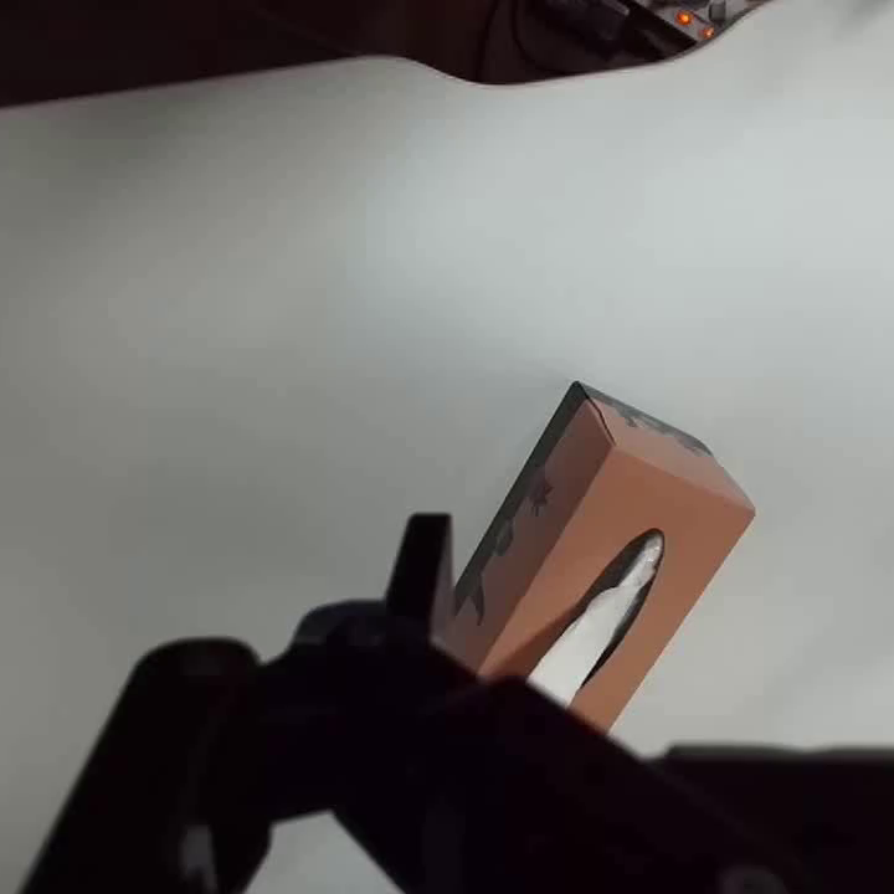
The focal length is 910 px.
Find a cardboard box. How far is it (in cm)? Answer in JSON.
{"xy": [621, 479], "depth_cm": 57.9}
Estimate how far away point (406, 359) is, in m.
0.650
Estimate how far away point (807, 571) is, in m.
0.790
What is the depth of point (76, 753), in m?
0.741
